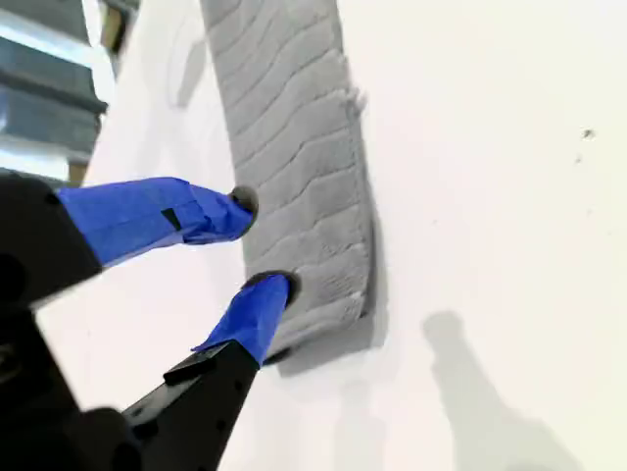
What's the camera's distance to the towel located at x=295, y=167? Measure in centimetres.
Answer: About 28.9 cm.
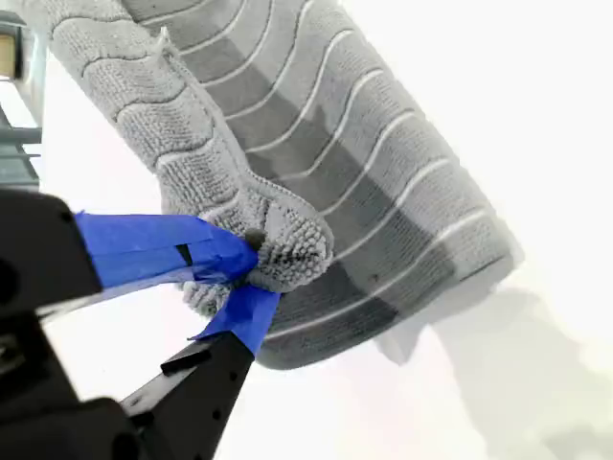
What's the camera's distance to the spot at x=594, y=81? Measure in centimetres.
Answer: About 14.9 cm.
